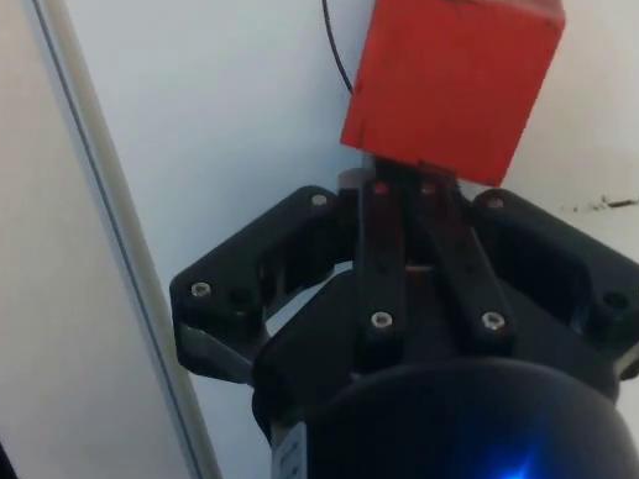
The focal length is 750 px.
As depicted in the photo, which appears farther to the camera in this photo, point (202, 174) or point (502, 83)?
point (202, 174)

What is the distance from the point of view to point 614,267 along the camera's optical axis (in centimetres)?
16.1

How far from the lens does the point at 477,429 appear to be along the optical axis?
0.352 ft

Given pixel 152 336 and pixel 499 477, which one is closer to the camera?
pixel 499 477

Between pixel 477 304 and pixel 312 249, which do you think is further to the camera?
pixel 312 249

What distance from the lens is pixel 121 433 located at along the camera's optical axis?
394 millimetres

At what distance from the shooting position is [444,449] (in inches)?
4.12

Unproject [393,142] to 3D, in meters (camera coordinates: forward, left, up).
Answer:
(0.198, -0.019, 0.025)

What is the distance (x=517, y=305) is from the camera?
0.477ft

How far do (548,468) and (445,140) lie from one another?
109 millimetres

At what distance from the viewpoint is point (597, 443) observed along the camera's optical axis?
0.110 meters

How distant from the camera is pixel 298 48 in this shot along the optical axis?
26.3cm

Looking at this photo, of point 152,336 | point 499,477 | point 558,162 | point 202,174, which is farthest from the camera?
point 152,336

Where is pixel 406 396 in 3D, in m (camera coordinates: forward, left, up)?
(0.114, -0.013, -0.024)

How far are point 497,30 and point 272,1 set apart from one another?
0.099 metres

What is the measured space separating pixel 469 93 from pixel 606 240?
11.3 cm

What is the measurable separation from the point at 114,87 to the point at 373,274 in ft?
0.591

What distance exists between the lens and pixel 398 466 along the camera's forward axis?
0.104m

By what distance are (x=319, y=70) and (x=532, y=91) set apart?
0.095 m

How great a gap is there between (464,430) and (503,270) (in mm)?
83

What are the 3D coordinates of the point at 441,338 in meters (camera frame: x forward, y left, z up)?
(0.135, -0.022, -0.018)

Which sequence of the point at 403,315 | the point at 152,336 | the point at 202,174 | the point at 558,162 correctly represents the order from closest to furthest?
the point at 403,315, the point at 558,162, the point at 202,174, the point at 152,336

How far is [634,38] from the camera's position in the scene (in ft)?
0.780
